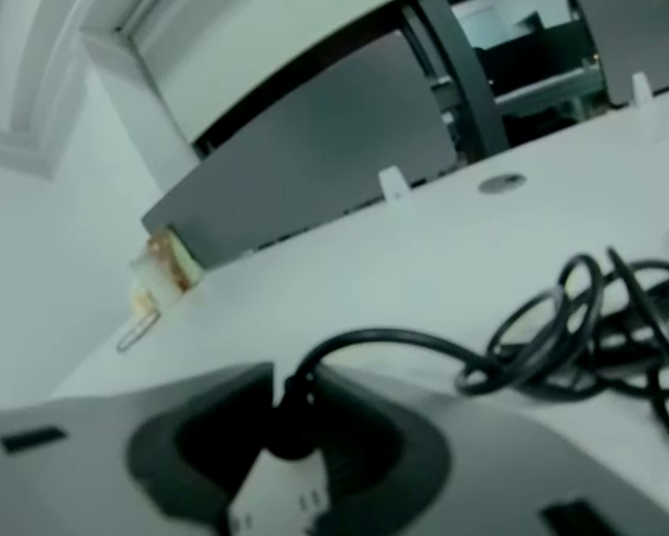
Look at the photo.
From the camera, the spot at pixel column 392, row 275 is more distant than the spot at pixel column 441, row 321 by 3 inches.
A string stretched from the spot at pixel column 169, row 233 to the spot at pixel column 416, row 36 would measure 35 inches.
The estimated distance from the spot at pixel column 441, row 321 to the spot at pixel column 392, row 275 is 3 inches.
Between the spot at pixel column 376, row 307 and the spot at pixel column 169, row 233, the object deeper in the scene is the spot at pixel column 169, row 233.
Out of the spot at pixel column 281, row 332 and the spot at pixel column 416, row 36, closest to the camera is the spot at pixel column 281, row 332.
From the look of it, the spot at pixel column 246, row 132 is 16 inches from the camera.
The segment joining the spot at pixel column 281, row 332 and the spot at pixel column 376, row 307 has a length of 4 inches.
